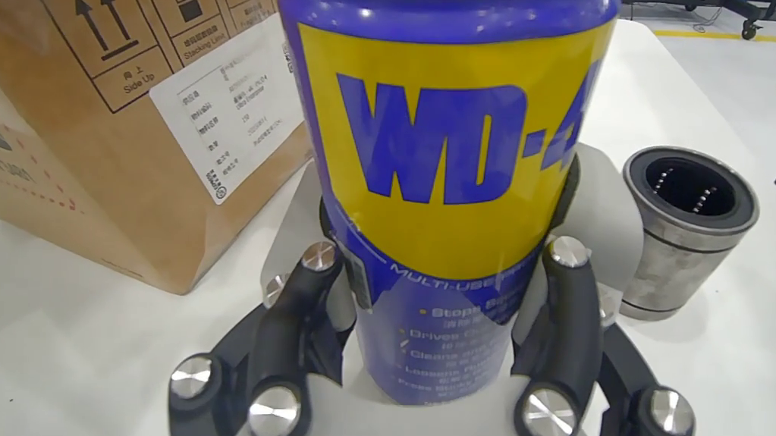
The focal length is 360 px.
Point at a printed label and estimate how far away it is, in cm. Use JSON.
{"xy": [233, 119], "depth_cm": 20.6}
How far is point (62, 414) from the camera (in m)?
0.150
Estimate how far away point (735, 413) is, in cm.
13.7
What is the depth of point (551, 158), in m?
0.071
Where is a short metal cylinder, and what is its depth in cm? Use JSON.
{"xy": [689, 229], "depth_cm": 13.5}
